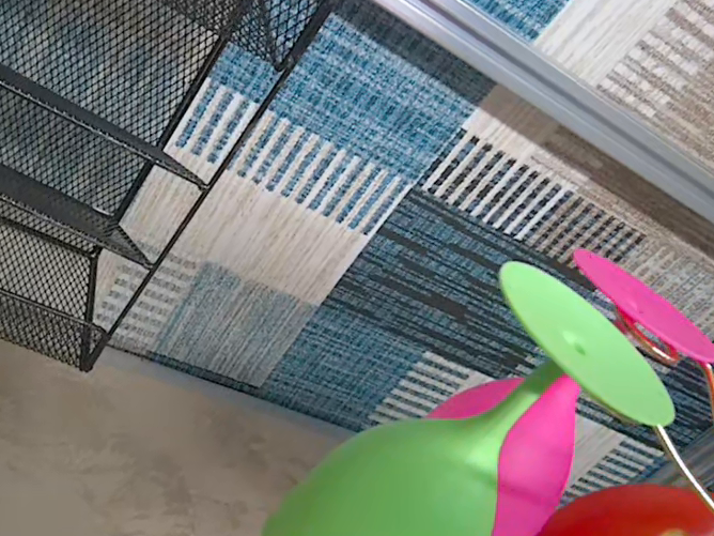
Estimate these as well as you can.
Prompt: Does point [618, 393] or point [365, 154] sit farther from the camera?
Response: Point [365, 154].

Prompt: Please report the distance between the lens and point [31, 8]. [millimetres]
Response: Approx. 458 millimetres.

Prompt: What's the camera's distance to point [452, 165] (millimetres)?
Response: Approx. 661 millimetres.

Prompt: Find the distance between point [618, 393] and point [31, 8]. [millimetres]
Response: Approx. 414 millimetres.

Prompt: Measure the straight-line distance from point [452, 165] to point [417, 489]. [millimetres]
Response: Approx. 392 millimetres.

Prompt: When you look at this photo, can you tell me which of the two, point [417, 489] or point [231, 89], is positioned farther away from the camera that took it?
Response: Point [231, 89].

